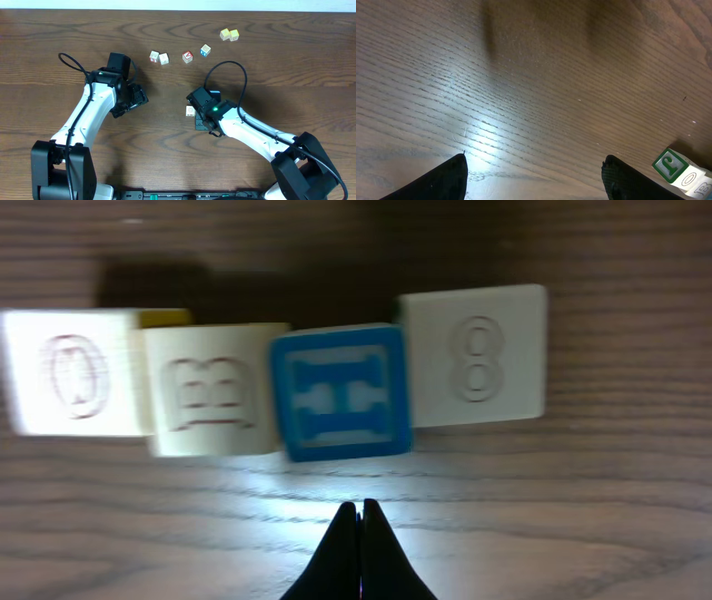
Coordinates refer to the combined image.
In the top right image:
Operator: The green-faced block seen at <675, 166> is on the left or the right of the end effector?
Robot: right
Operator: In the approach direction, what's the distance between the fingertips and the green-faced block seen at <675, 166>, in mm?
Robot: 72
